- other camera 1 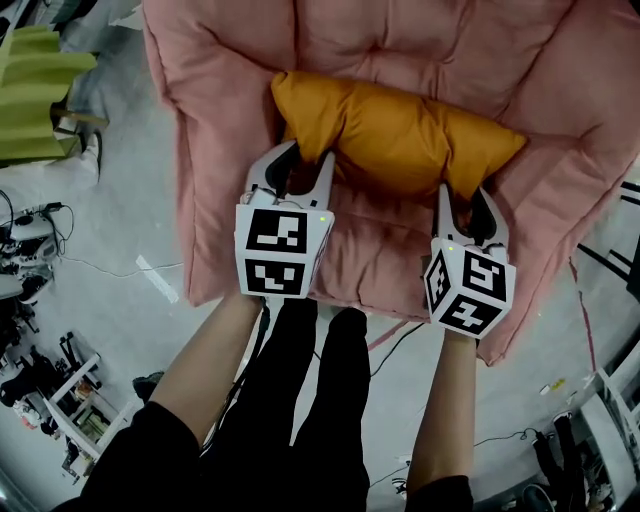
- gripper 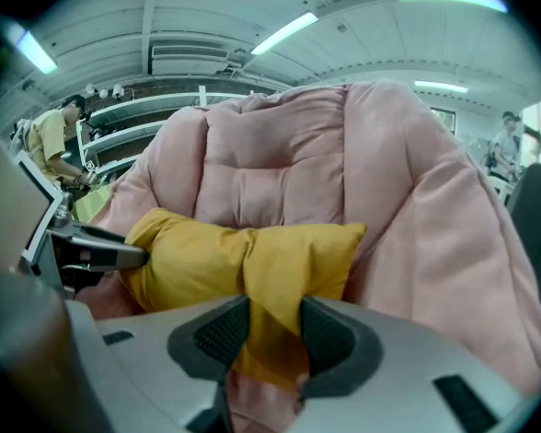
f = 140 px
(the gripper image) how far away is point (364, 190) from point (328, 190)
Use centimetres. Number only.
6.7
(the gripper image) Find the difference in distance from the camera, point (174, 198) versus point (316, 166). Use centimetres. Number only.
4.0
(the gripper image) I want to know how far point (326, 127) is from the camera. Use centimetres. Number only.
25.0
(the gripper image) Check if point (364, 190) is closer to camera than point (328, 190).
yes
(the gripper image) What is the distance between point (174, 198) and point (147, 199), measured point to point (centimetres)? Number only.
6.1
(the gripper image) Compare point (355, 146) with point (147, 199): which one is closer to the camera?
point (355, 146)
